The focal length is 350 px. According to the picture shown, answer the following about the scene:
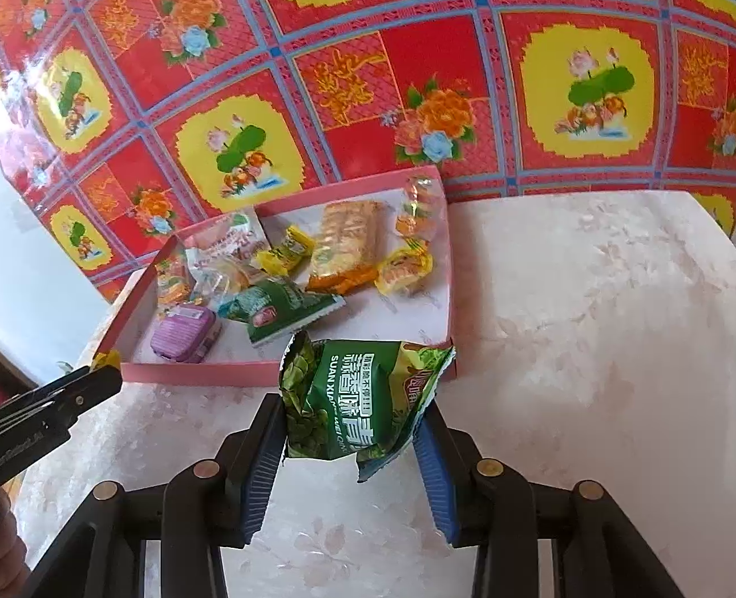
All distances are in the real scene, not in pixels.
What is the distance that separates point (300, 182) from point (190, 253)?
0.11m

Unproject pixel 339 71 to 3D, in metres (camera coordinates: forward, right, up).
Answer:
(0.209, -0.018, 0.161)

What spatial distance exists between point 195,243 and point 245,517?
10.01 inches

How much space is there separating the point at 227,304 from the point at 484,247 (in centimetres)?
17.4

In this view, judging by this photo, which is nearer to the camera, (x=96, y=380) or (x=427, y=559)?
(x=427, y=559)

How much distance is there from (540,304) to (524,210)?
0.10 m

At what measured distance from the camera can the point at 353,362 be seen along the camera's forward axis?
0.343ft

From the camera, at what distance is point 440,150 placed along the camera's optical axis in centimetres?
24.7

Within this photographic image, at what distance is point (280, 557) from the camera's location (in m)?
0.12

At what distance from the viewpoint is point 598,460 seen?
0.11 meters

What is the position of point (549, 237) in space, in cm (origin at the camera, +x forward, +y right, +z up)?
(21.3, 12.3, 4.2)

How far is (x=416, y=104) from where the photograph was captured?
0.22 meters

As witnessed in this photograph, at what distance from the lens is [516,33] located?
167 mm

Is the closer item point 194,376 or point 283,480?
point 283,480

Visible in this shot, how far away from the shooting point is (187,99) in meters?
0.23

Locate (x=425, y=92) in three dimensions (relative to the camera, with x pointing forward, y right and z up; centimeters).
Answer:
(21.5, 4.2, 14.5)

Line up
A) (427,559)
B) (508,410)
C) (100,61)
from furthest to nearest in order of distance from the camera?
1. (100,61)
2. (508,410)
3. (427,559)

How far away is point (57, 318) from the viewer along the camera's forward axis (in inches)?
22.91

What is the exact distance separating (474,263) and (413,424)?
5.68 inches

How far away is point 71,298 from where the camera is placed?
50.9 cm

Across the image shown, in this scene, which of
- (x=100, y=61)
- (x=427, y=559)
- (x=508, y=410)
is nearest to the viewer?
(x=427, y=559)

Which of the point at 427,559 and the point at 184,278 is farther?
the point at 184,278

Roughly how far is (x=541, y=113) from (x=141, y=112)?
12.91 inches
